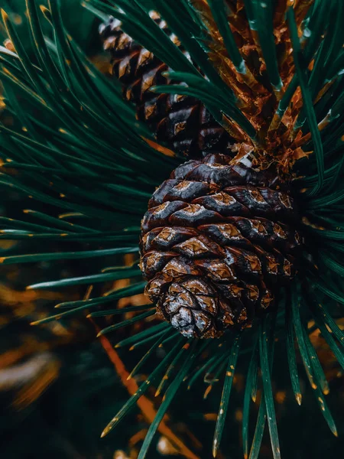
Input: The small pine cone seen at (218, 245) — how wide is it in reality? Give it in millimeters. A rough figure will do. Answer in a sentence.
Output: The breadth of the small pine cone seen at (218, 245) is about 42 millimetres.
